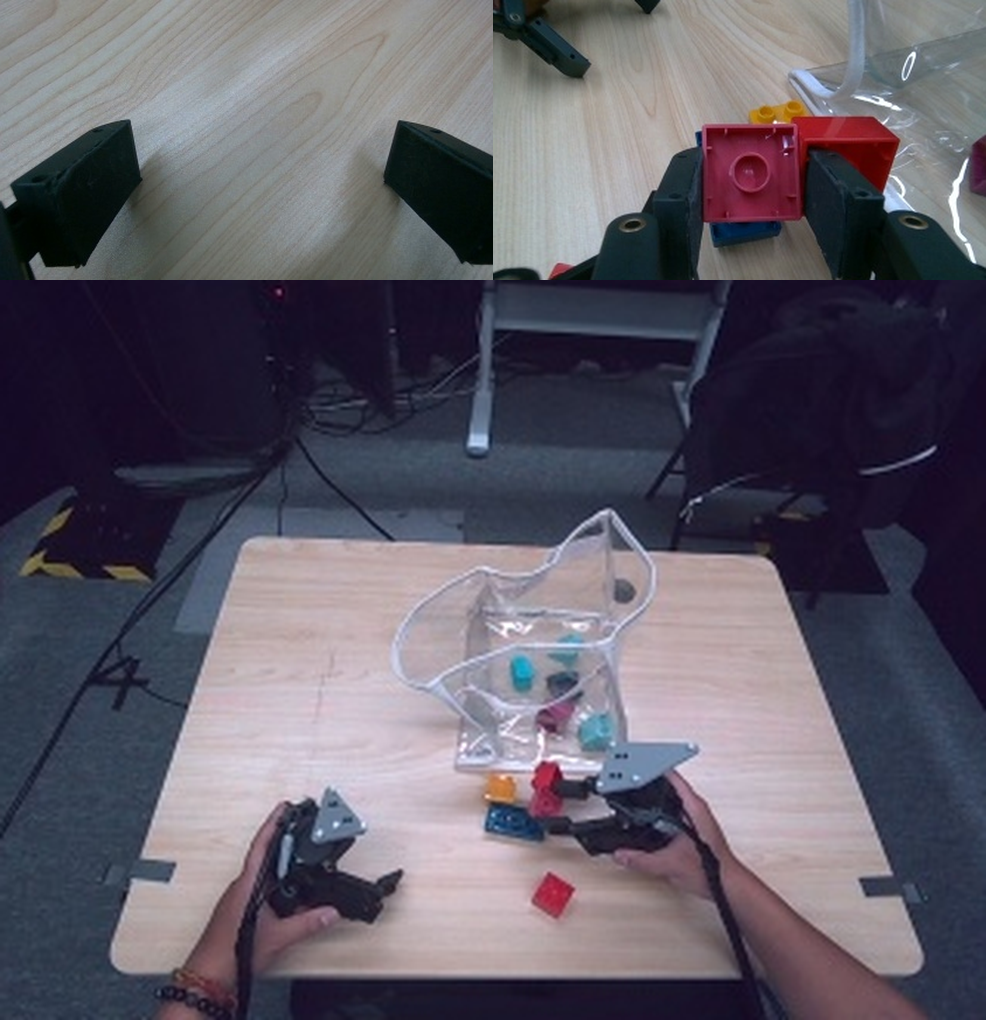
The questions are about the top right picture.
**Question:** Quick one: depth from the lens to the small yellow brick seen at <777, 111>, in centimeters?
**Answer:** 17.5cm.

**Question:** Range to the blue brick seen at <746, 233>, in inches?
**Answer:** 5.4in.

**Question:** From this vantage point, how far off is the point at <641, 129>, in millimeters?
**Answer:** 189mm.

